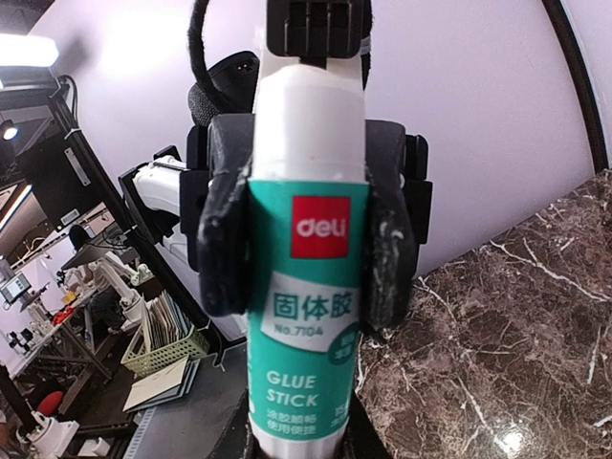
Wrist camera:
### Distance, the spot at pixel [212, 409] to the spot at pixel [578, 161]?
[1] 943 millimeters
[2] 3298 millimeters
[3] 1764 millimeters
[1] 943 millimeters

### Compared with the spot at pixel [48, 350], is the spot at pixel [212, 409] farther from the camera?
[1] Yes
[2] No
[2] No

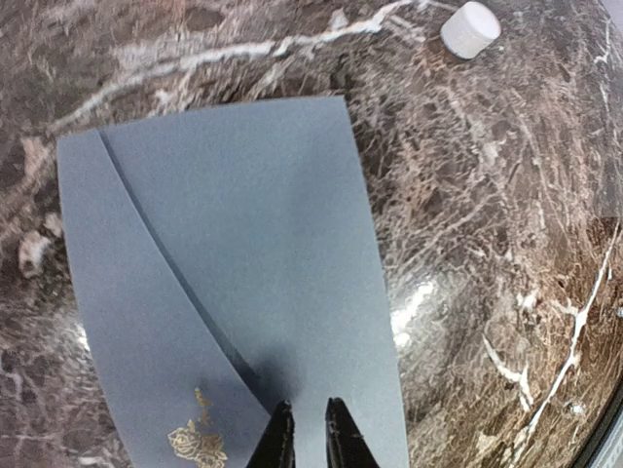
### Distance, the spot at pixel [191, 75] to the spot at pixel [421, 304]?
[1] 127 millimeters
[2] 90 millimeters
[1] 127 millimeters

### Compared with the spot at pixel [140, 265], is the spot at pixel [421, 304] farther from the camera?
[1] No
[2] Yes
[2] Yes

